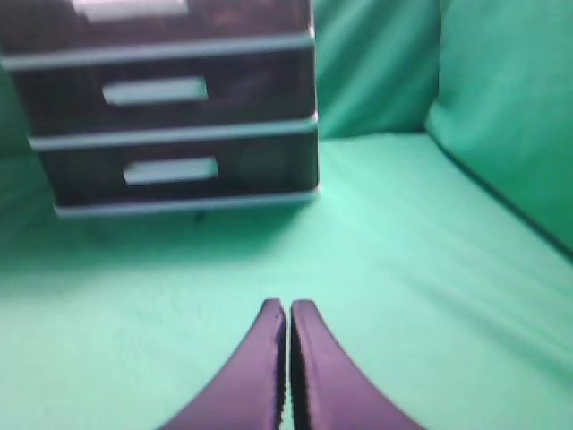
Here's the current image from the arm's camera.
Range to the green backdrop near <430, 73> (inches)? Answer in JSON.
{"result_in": 24.9}
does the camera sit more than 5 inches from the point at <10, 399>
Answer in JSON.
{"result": true}
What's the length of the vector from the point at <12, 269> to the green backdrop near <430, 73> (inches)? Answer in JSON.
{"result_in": 22.7}
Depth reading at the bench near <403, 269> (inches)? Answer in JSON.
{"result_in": 15.5}
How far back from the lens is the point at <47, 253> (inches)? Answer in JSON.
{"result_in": 18.5}
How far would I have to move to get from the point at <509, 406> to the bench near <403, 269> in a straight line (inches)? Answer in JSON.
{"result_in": 5.5}
